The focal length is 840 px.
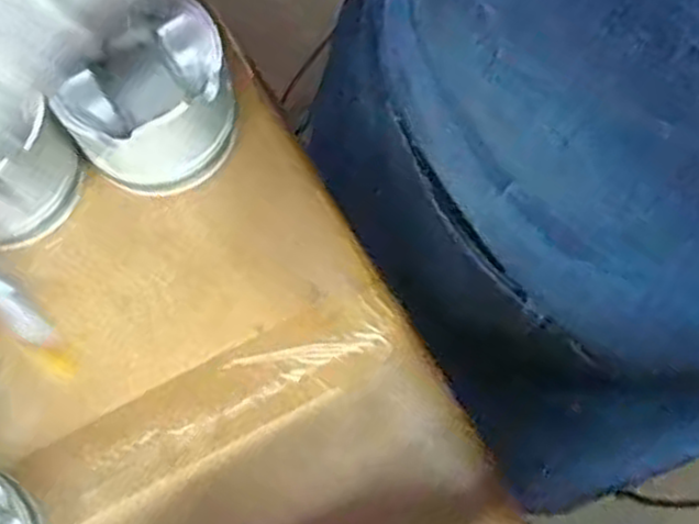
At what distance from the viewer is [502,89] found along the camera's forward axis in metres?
0.302

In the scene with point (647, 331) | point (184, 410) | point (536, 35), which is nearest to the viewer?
point (536, 35)

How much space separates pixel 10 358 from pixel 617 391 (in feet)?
1.136

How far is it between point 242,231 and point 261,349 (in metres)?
0.067

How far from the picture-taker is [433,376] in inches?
18.13

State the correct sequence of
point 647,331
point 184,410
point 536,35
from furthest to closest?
1. point 184,410
2. point 647,331
3. point 536,35

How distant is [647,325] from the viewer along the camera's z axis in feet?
1.294

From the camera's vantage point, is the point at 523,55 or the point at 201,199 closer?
the point at 523,55

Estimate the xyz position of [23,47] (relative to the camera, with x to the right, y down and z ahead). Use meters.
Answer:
(-0.098, -0.064, 0.243)

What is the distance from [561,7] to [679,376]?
28.0 cm

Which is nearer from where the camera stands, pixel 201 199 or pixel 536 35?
pixel 536 35

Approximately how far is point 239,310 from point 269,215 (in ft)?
0.183

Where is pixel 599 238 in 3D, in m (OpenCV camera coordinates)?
(0.097, -0.010, 0.336)

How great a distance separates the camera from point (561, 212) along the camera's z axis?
337 mm

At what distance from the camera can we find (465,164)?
394 millimetres

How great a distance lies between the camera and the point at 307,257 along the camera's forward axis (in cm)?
46.5

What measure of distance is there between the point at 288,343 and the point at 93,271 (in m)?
0.115

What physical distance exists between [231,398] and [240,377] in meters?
0.012

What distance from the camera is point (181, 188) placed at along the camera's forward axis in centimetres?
46.2

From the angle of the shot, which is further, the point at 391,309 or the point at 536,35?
the point at 391,309

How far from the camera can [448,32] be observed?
1.062 ft

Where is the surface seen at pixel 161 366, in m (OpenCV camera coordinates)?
(-0.103, 0.056, 0.453)

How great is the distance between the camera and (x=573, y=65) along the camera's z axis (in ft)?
0.771
